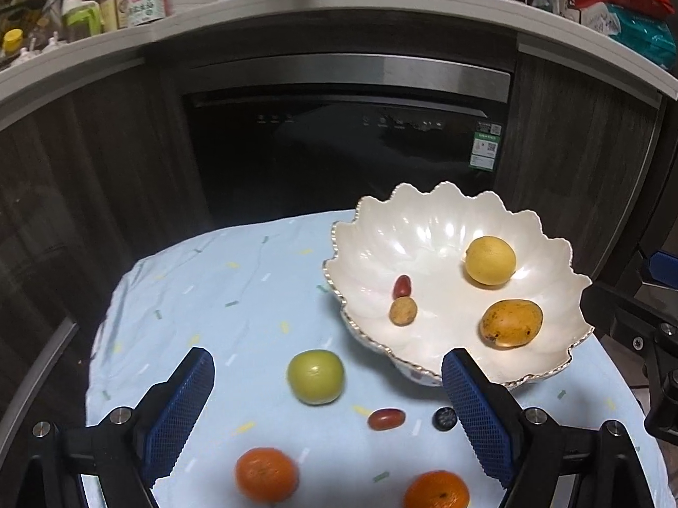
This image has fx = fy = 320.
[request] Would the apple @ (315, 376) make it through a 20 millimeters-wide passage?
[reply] No.
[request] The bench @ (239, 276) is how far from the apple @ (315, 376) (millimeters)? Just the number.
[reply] 184
